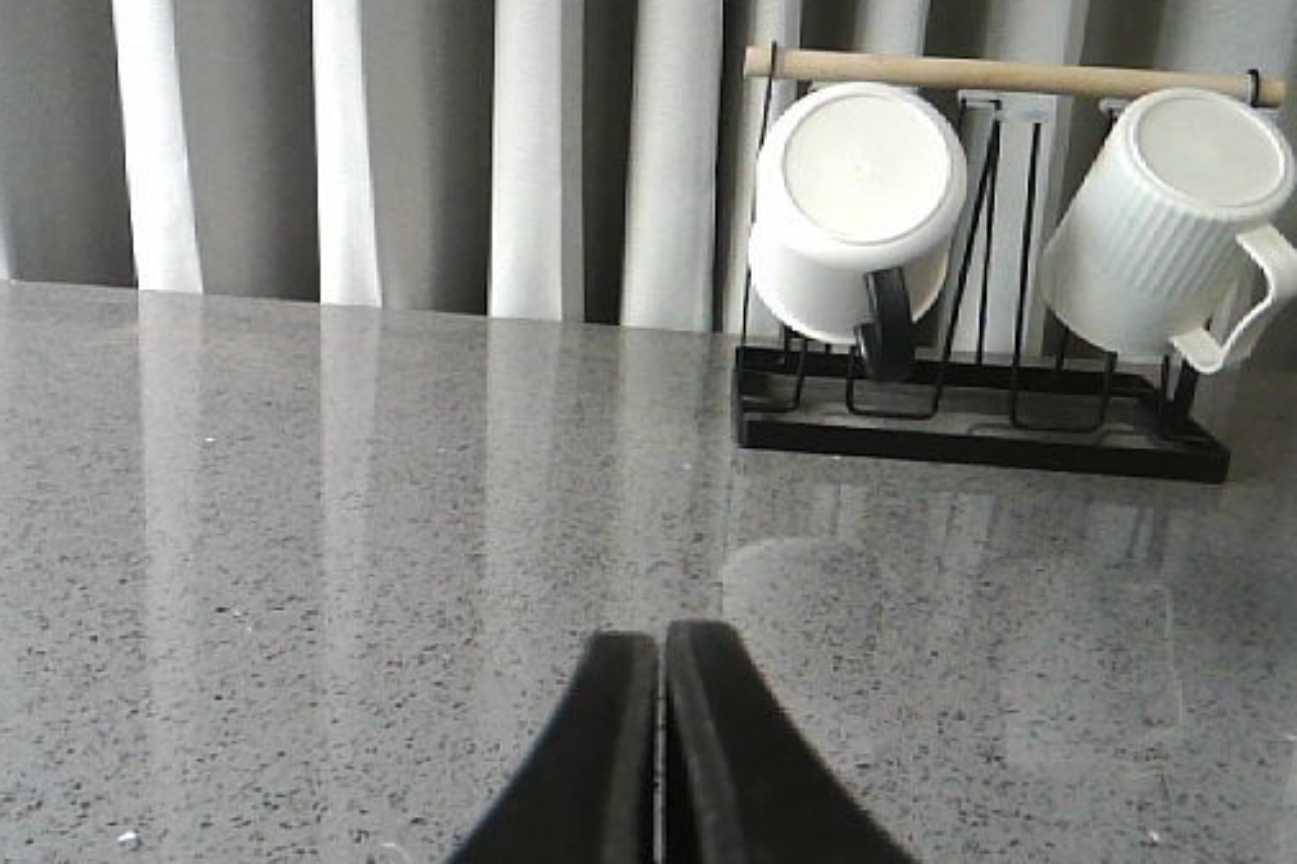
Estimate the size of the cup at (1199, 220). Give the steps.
Physical size: about 11.3 cm
Opposite edges: (1125, 353), (1259, 116)
Apparent size = sqrt((1259 - 1125)^2 + (353 - 116)^2) = 272 px
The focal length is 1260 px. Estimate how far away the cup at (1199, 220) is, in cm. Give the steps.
Depth = focal length * physical size / apparent size = 1260 * 11.3 / 272 = 52.3 cm
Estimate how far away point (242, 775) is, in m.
0.33
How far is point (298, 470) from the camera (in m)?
0.52
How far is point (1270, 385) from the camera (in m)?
0.73
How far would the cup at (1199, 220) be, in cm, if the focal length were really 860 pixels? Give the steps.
Depth = focal length * physical size / apparent size = 860 * 11.3 / 272 = 35.7 cm
